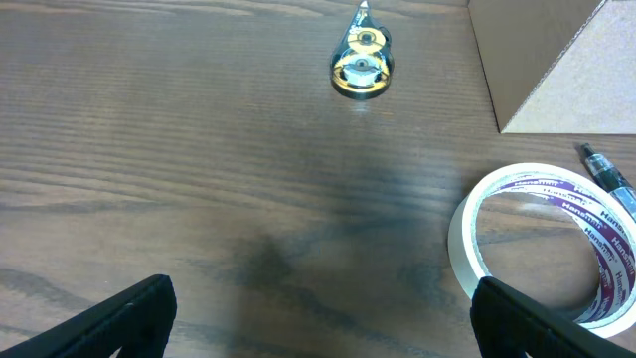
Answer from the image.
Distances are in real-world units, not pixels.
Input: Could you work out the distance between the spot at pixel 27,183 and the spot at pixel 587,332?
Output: Around 29.6 centimeters.
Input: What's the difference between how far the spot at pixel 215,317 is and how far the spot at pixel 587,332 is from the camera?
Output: Around 11.1 centimeters.
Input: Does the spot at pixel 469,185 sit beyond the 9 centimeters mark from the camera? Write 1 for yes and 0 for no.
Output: 1
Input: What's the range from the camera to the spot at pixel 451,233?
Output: Around 18.1 centimeters.
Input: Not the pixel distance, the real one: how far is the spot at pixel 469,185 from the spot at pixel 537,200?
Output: Around 4.0 centimeters.
